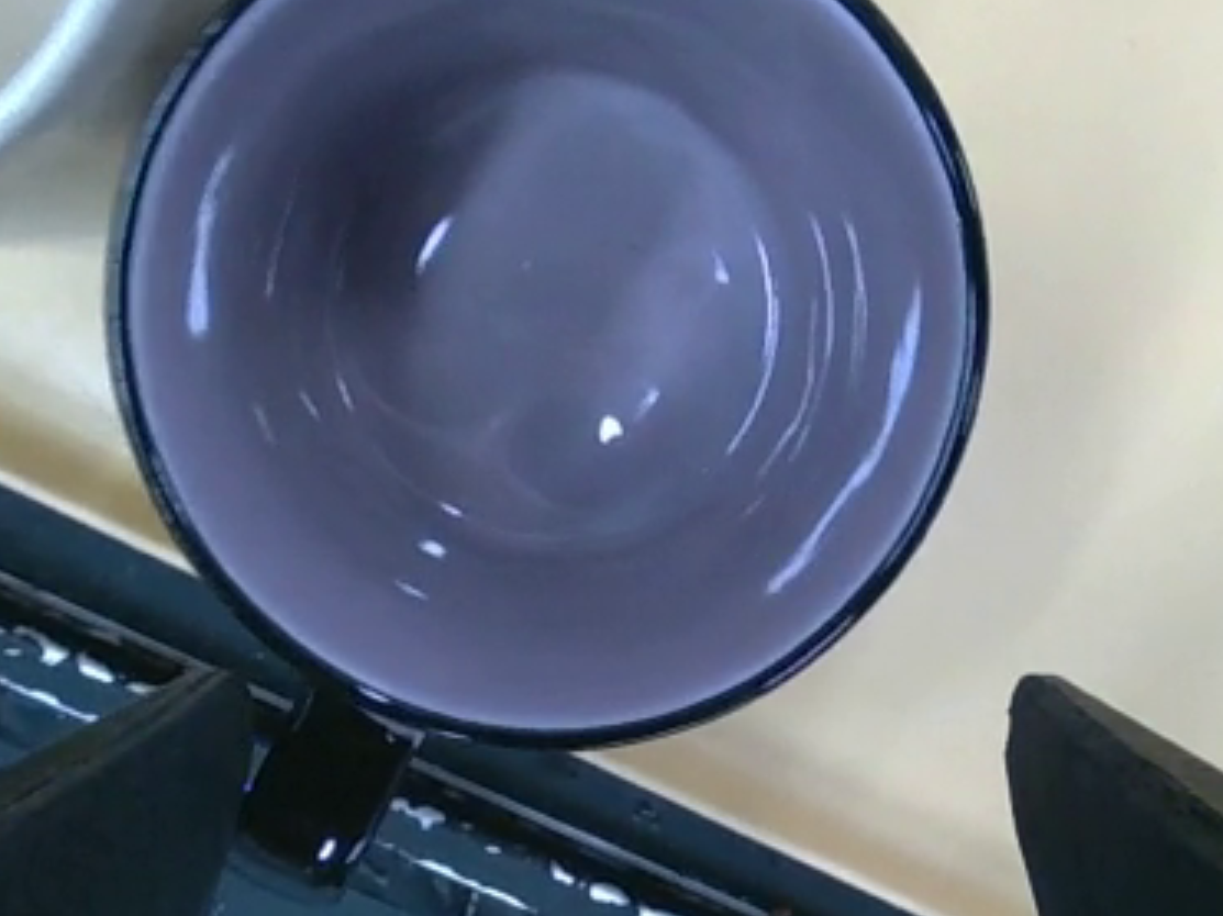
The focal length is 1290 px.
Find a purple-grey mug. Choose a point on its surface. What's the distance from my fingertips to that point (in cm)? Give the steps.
Where the fingertips would meet: pixel (624, 713), depth ≈ 14.9 cm
Purple-grey mug: pixel (591, 110), depth ≈ 15.3 cm
Ahead = object depth - fingertip depth = 15.3 - 14.9 = 0.4 cm
Right of the fingertips ≈ -0.4 cm
Down from the fingertips ≈ -7.2 cm
Total distance = √(ahead² + right² + down²) = √(0.4² + (-0.4)² + (-7.2)²) = 7.2 cm
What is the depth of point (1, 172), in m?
0.119
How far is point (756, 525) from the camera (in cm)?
15.2
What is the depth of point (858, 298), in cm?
14.2
